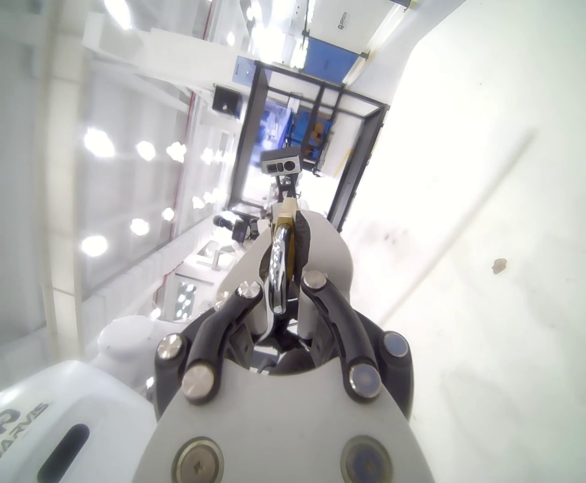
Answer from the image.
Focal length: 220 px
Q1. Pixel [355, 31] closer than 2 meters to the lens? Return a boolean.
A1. false

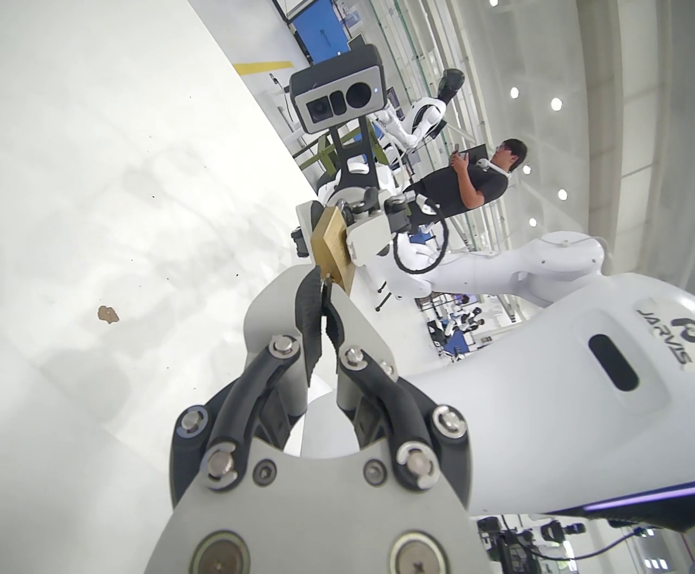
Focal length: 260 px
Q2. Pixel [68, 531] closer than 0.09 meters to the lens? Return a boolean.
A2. false

